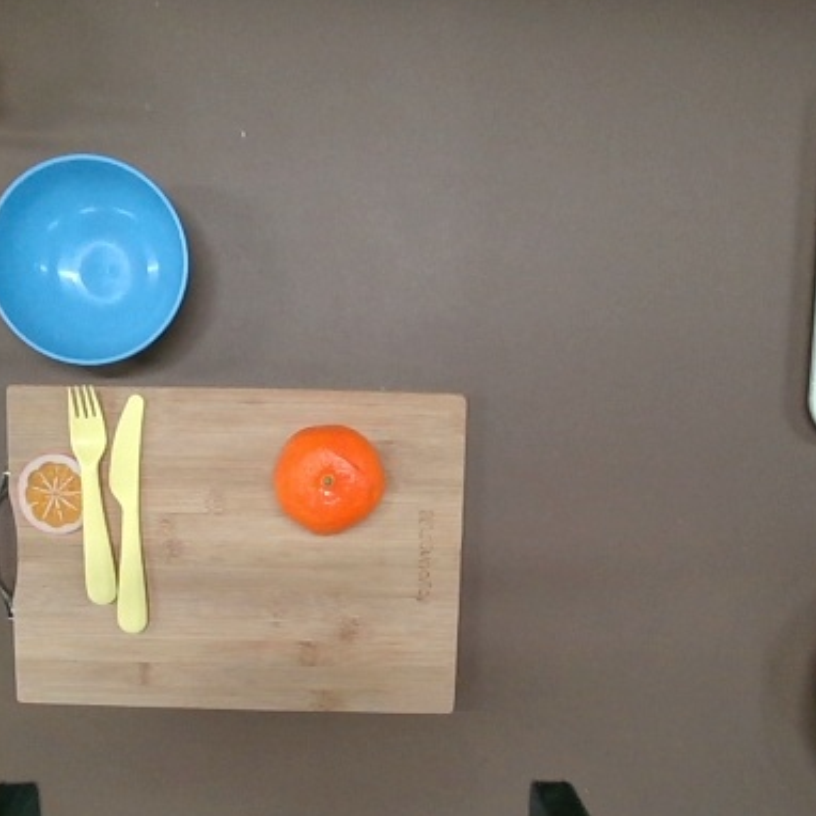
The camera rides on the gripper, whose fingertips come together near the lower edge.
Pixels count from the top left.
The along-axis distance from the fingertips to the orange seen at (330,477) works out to 383 millimetres.
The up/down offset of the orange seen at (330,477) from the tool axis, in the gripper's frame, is 35 millimetres up.
